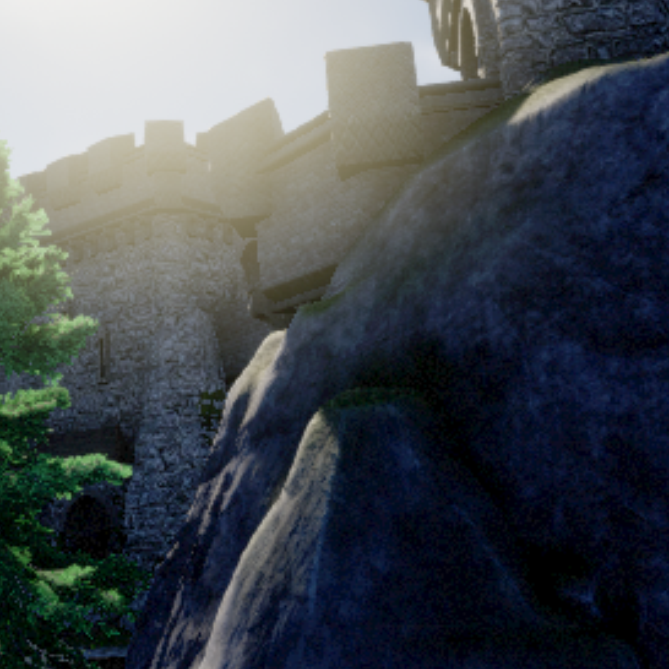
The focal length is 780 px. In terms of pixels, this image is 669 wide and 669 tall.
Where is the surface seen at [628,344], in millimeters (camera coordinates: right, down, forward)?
(2872, 81, 7597)

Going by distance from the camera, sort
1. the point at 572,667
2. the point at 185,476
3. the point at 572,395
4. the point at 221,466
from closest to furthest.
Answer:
the point at 572,667
the point at 572,395
the point at 221,466
the point at 185,476

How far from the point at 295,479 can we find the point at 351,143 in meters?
5.84

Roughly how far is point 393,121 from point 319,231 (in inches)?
90.9

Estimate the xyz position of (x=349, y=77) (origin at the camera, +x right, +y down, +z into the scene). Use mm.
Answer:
(230, -3963, 11818)

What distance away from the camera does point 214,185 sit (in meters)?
14.2

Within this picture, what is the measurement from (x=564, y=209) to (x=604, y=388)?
2340 millimetres

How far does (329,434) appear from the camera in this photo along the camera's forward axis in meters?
7.88

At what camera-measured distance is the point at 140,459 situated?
88.7 feet

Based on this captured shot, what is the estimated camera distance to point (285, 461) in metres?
9.38

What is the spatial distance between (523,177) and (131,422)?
21823mm

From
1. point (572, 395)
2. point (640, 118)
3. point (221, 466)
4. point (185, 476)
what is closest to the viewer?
point (572, 395)

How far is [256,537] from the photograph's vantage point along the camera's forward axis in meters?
8.03

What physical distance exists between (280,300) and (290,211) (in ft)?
5.28

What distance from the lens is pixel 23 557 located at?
11.7m

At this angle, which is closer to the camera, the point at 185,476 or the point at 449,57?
the point at 449,57

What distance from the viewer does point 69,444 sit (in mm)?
29722

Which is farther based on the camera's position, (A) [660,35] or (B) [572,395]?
(A) [660,35]

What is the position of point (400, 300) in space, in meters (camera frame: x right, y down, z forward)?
(0.83, -0.45, 9.69)

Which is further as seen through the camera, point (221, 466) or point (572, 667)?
point (221, 466)

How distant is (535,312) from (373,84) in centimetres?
516

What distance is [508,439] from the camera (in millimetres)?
7812

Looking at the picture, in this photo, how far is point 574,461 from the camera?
7.36 m
